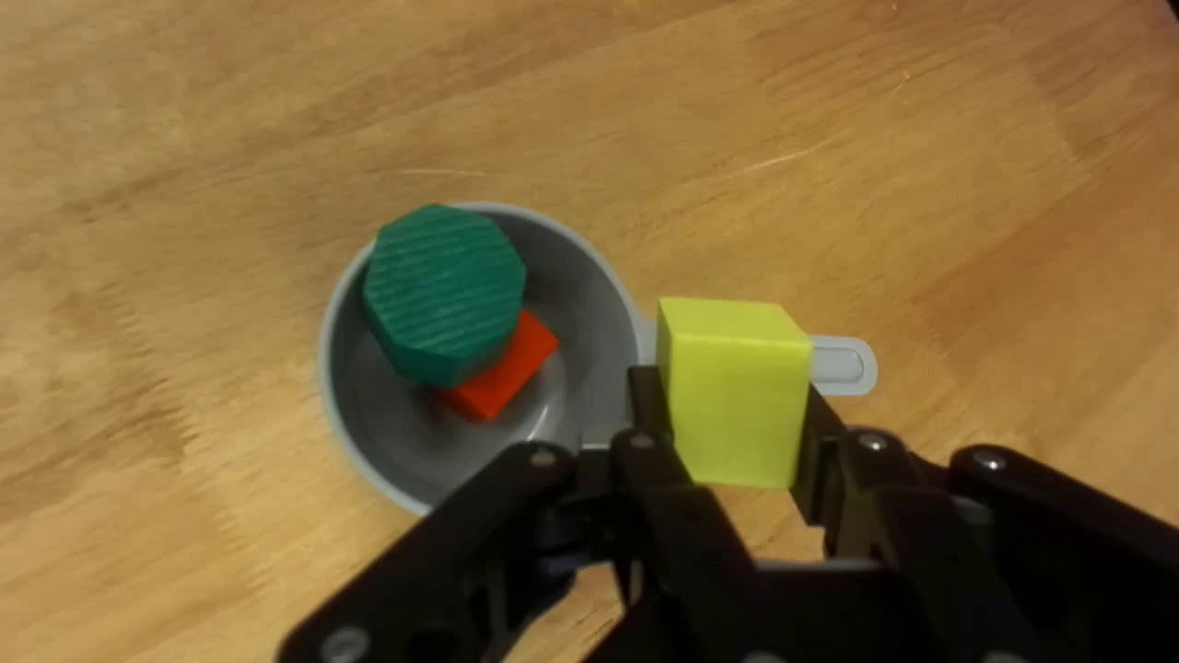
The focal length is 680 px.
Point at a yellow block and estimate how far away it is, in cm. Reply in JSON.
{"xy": [737, 405], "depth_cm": 14.6}
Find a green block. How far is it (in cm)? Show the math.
Location: (443, 285)
Endpoints: (374, 333), (515, 249)
Apparent size = √((515 - 374)² + (333 - 249)²) = 164 px
Actual size ≈ 4.0 cm
Depth = focal length × actual size / apparent size = 680 × 4.0 / 164 = 16.6 cm
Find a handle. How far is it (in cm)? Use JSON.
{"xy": [841, 366], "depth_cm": 21.6}
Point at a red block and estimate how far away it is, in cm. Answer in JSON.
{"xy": [511, 366], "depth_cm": 20.0}
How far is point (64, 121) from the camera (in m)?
0.21
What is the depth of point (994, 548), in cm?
11.6
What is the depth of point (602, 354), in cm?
21.7
